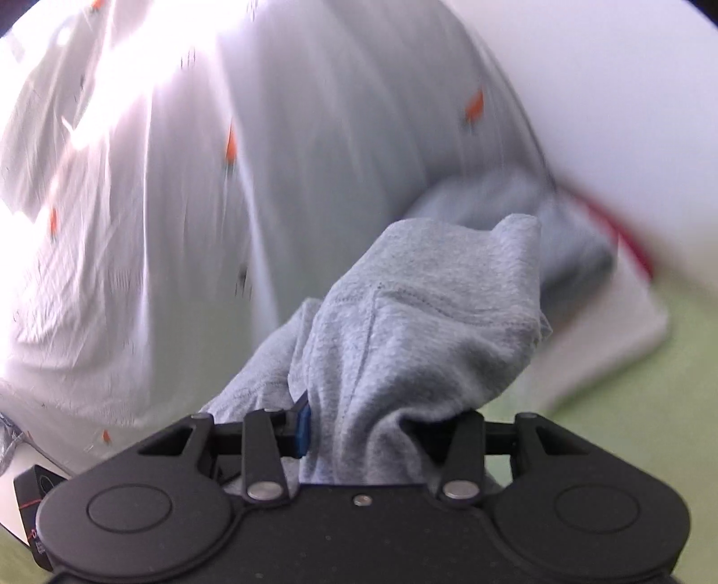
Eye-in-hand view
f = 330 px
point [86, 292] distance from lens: 45.0 centimeters
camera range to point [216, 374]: 57.8 centimeters
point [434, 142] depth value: 41.4 centimeters
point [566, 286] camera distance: 27.0 centimeters
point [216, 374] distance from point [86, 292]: 30.5 centimeters
